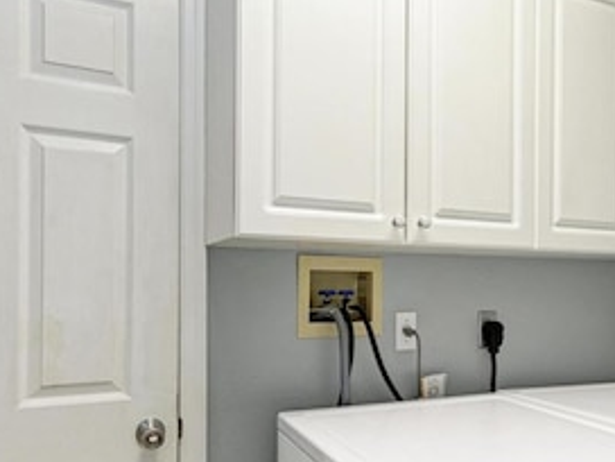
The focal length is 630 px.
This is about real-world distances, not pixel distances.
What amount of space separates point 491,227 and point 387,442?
60cm

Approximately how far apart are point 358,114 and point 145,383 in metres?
0.78

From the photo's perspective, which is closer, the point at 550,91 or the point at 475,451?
the point at 475,451

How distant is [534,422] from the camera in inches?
55.0

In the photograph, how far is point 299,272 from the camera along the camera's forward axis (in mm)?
1682

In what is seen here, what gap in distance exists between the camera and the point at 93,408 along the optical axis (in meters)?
1.43

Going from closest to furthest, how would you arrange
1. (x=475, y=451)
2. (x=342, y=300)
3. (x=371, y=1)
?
(x=475, y=451), (x=371, y=1), (x=342, y=300)

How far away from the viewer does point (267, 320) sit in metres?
1.64

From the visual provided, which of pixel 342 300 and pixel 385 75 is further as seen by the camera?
pixel 342 300

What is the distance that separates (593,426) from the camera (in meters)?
1.35

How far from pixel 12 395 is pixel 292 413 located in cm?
62

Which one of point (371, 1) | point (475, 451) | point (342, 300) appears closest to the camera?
point (475, 451)

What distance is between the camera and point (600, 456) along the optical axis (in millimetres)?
1109

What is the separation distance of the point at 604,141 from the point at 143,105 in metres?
1.21

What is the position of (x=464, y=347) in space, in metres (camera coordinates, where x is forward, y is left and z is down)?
(1.88, -0.49, 0.36)

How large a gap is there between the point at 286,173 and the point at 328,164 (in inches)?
3.9

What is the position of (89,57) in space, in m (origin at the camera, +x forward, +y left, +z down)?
(1.48, 0.47, -0.37)

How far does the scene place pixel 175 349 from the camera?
1.51 m

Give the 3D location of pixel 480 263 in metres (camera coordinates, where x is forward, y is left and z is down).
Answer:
(1.92, -0.55, 0.11)

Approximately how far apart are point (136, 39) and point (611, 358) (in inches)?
71.5

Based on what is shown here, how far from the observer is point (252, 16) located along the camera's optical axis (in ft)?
4.37

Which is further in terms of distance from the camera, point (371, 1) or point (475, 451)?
point (371, 1)

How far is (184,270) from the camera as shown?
4.99 ft
